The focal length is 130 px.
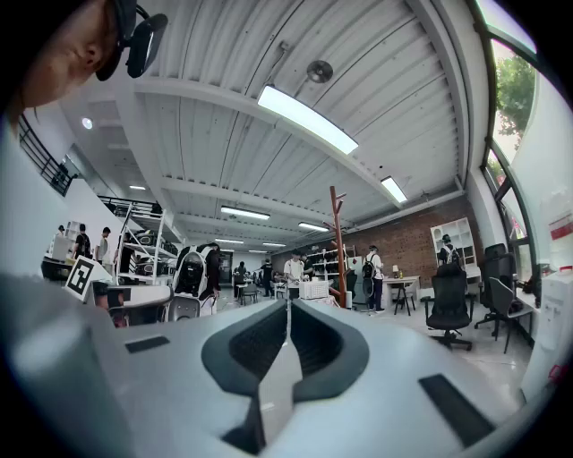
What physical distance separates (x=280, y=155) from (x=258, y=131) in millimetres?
528

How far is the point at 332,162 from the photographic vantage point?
209.6 cm

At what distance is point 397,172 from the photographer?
2155mm

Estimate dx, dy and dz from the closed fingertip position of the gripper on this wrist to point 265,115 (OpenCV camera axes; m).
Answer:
(-0.246, -1.278, 1.059)

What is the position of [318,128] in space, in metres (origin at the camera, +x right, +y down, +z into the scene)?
(0.296, -1.057, 1.176)

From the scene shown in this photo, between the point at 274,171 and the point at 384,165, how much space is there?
203.2 centimetres

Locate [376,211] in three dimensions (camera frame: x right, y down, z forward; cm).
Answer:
(283.7, -64.8, 395.1)

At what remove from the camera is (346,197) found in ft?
10.44

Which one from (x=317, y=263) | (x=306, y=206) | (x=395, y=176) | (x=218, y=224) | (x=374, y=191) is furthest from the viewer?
(x=317, y=263)

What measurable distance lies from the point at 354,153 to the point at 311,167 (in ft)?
2.54

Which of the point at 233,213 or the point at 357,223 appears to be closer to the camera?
the point at 233,213

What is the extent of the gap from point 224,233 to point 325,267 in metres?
4.29

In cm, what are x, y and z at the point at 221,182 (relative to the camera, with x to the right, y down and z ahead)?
(-139.3, -99.8, 252.7)

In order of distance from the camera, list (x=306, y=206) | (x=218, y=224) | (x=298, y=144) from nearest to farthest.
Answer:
(x=298, y=144), (x=306, y=206), (x=218, y=224)

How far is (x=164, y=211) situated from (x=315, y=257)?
17.036ft

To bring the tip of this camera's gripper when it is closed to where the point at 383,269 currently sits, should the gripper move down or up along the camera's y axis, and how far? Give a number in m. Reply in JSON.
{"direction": "down", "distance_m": 1.163}

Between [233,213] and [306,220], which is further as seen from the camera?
[306,220]

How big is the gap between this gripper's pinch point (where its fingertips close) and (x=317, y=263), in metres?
5.63

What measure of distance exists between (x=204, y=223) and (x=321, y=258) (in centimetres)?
462.0

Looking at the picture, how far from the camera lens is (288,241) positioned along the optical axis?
18.834 feet

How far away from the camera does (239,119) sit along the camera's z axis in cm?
132.6

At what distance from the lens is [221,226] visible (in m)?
4.82

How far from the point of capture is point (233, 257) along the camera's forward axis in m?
5.86

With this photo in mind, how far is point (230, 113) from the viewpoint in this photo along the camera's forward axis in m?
1.23

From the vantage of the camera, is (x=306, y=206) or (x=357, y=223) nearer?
(x=306, y=206)

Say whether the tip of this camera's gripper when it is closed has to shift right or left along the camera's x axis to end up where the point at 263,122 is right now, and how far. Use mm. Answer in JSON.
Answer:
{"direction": "left", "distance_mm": 316}

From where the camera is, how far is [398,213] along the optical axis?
3309 millimetres
